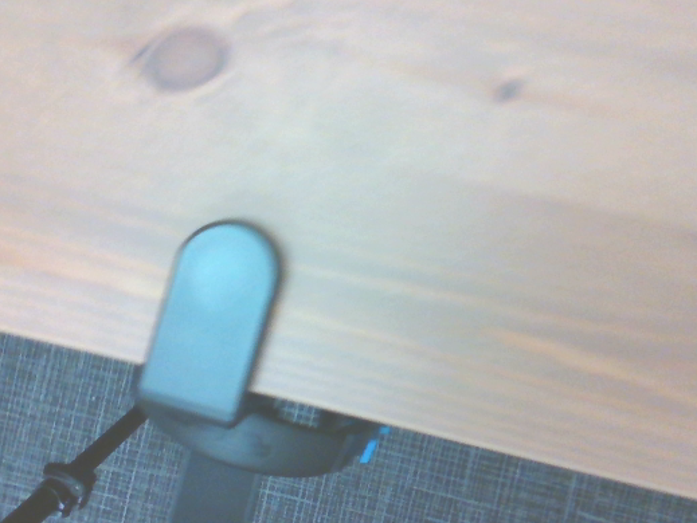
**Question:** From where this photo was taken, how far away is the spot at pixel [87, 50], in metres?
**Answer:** 0.302 metres

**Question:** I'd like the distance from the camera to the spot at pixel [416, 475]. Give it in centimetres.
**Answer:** 106.4 centimetres

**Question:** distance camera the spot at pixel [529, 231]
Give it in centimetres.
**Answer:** 29.0 centimetres

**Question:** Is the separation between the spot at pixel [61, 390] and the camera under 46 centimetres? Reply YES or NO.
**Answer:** NO

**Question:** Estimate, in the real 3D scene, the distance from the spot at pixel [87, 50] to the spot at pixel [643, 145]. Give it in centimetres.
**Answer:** 20.2 centimetres

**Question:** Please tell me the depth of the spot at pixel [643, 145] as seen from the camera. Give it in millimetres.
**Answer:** 285 millimetres

